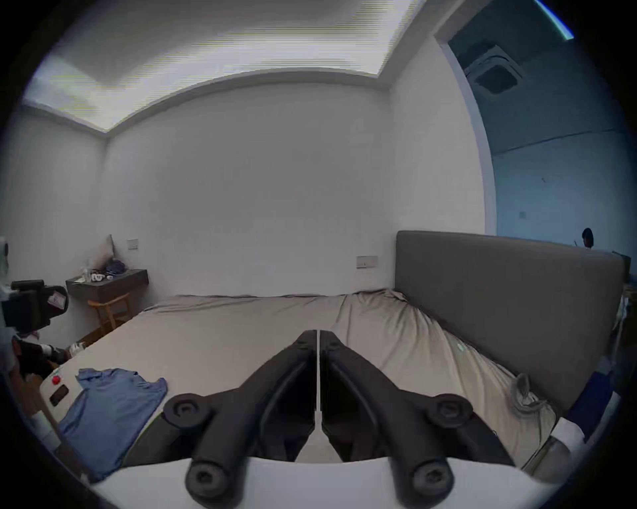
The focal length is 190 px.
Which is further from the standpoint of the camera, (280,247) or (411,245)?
(280,247)

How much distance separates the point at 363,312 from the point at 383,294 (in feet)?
1.174

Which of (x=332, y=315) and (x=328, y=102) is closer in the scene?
(x=332, y=315)

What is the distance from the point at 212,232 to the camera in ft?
4.408

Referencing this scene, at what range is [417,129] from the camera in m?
1.015

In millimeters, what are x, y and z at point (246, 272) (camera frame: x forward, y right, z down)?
(1412, -565, 140)

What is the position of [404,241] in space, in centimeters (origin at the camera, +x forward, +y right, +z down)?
(131.1, 63.8, -10.5)

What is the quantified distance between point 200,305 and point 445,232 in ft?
5.564

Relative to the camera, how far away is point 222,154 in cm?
125.8

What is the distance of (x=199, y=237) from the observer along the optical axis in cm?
134.0

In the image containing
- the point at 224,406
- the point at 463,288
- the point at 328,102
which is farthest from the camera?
the point at 328,102

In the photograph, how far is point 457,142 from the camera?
0.697m

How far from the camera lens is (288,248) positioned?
4.619ft

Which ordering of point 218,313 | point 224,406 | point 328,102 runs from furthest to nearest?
point 328,102 > point 218,313 > point 224,406

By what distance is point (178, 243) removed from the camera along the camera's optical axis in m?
1.329

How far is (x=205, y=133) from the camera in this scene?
47.66 inches

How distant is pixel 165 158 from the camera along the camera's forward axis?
120.0 cm

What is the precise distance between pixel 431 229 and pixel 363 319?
0.702 meters

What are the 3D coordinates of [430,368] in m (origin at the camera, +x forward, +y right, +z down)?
(0.563, 0.435, 0.440)

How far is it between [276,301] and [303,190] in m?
0.857

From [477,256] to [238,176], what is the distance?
1587 millimetres

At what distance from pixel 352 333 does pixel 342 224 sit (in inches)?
32.08

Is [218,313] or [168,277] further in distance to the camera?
[168,277]
